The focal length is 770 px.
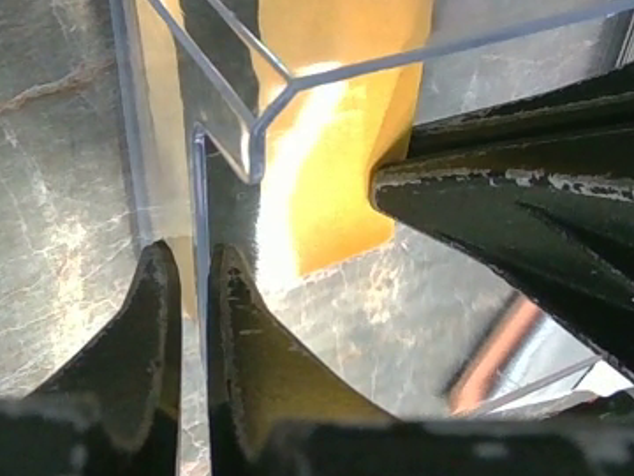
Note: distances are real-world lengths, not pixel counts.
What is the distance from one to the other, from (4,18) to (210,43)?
0.036 metres

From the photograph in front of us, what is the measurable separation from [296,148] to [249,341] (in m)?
0.060

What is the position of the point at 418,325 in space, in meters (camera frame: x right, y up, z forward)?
(0.032, -0.028, 0.263)

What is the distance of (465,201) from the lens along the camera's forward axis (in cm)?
15.5

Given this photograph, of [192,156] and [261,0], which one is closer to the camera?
[261,0]

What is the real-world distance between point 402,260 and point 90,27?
0.420 feet

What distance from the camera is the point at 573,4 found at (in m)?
0.198

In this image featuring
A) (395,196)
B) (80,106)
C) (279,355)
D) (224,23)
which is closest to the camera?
(279,355)

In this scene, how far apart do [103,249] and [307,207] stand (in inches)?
1.87

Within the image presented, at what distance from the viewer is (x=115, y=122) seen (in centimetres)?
14.8

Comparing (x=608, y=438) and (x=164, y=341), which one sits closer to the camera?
(x=608, y=438)

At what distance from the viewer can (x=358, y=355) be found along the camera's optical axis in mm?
255

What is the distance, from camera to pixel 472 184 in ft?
0.491

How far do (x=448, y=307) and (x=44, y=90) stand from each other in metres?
0.167

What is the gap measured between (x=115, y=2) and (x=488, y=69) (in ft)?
0.336

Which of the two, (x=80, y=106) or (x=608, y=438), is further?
(x=80, y=106)

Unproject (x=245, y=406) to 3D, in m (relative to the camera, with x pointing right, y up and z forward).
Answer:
(-0.007, -0.017, 0.077)

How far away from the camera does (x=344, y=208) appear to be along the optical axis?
0.550 feet

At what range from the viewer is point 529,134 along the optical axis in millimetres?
146

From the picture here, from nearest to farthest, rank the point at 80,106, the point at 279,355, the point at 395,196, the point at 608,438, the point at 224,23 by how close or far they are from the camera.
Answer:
1. the point at 608,438
2. the point at 279,355
3. the point at 224,23
4. the point at 80,106
5. the point at 395,196

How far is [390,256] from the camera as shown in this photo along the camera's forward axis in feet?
0.747

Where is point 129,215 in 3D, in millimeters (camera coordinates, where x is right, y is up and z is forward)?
(-42, 5, 166)

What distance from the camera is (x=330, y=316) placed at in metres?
0.232
